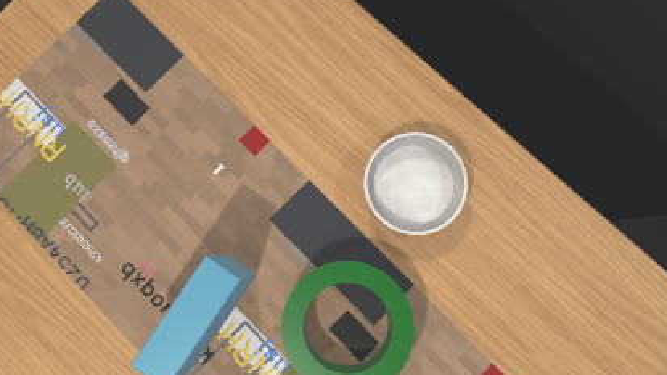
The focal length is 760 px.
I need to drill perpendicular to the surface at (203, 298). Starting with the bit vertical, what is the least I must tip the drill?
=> 0 degrees
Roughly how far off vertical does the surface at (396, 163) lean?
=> 89 degrees
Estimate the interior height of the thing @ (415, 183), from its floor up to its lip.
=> 20 millimetres
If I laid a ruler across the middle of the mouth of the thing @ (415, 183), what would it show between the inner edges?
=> 87 millimetres
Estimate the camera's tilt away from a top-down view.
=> 5 degrees
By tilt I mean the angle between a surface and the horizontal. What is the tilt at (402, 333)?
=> 0 degrees
